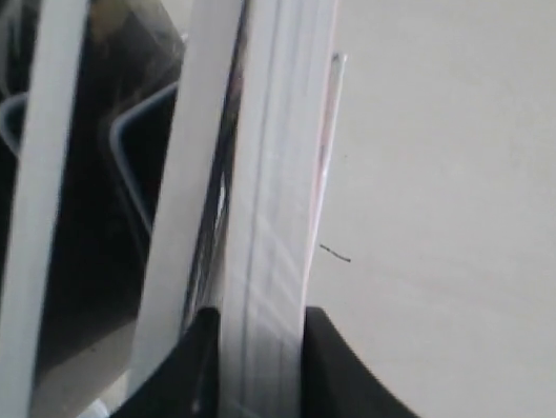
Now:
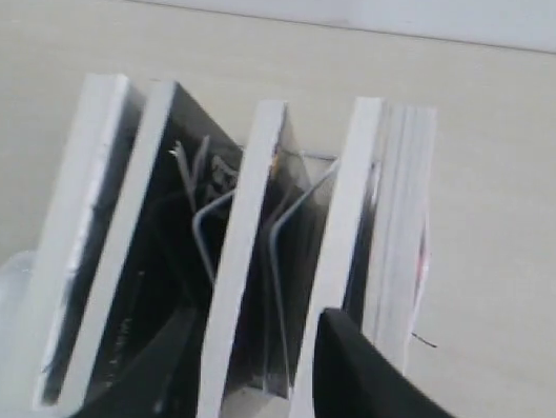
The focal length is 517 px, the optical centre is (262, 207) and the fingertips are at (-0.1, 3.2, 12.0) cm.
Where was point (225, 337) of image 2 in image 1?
[31, 279]
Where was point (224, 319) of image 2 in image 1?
[27, 257]
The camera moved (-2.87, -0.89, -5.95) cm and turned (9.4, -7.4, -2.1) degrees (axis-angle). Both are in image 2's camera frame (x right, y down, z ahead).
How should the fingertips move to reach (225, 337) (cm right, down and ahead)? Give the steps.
Match in image 1: (31, 279)
Lens distortion: small
Without the rotation = (31, 279) rotated by (-9.4, 7.4, 2.1) degrees = (97, 355)
Shift in x = 97 - 225 = -128 px
Pixels from centre = 97 - 262 = -165 px
Depth = (focal length * move right - pixels from centre * move ahead) / shift = (517 * (-2.87) - (-165) * (-5.95)) / (-128) = (-1483.79 - 981.75) / (-128) = -2465.54 / (-128) = 19.3 cm
Right of the camera = (x - centre x) * depth / focal length = (225 - 262) * 19.3 / 517 = -1.4 cm
Down from the camera = (y - centre y) * depth / focal length = (337 - 207) * 19.3 / 517 = 4.9 cm
Offset = (right, down, depth) - fingertips = (-1.4, 4.9, 19.3) - (-0.1, 3.2, 12.0) = (-1.3, 1.7, 7.3) cm
Between the fingers? no
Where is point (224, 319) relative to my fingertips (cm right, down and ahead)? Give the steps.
Match in image 1: (27, 257)
Lens distortion: small
Without the rotation = (27, 257) rotated by (-9.4, 7.4, 2.1) degrees = (95, 333)
Shift in x = 95 - 224 = -129 px
Pixels from centre = 95 - 262 = -167 px
Depth = (focal length * move right - pixels from centre * move ahead) / shift = (517 * (-2.87) - (-167) * (-5.95)) / (-129) = (-1483.79 - 993.65) / (-129) = -2477.44 / (-129) = 19.2 cm
Right of the camera = (x - centre x) * depth / focal length = (224 - 262) * 19.2 / 517 = -1.4 cm
Down from the camera = (y - centre y) * depth / focal length = (319 - 207) * 19.2 / 517 = 4.2 cm
Offset = (right, down, depth) - fingertips = (-1.4, 4.2, 19.2) - (-0.1, 3.2, 12.0) = (-1.3, 1.0, 7.2) cm
Between the fingers? no
